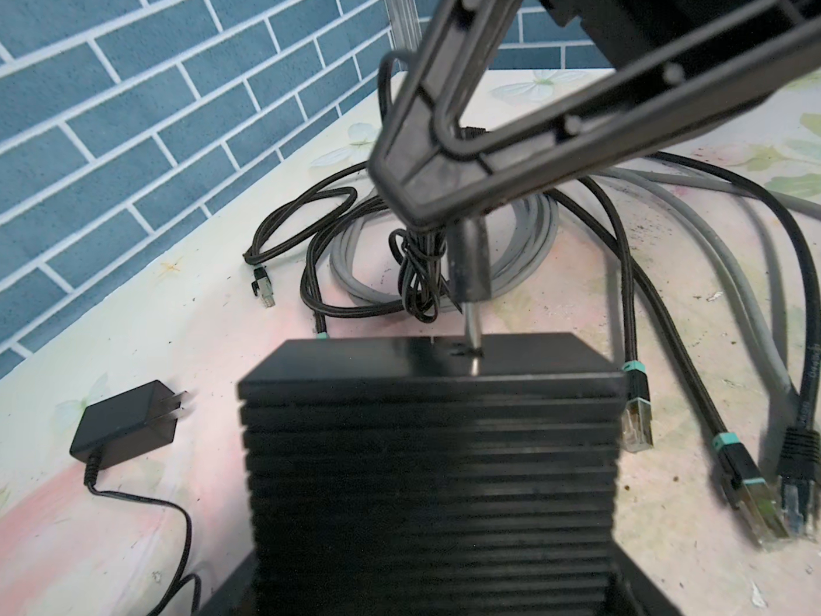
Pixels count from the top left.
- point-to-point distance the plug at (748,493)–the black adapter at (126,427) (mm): 331
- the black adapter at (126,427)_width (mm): 40
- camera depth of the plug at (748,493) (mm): 163
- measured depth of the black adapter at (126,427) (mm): 242
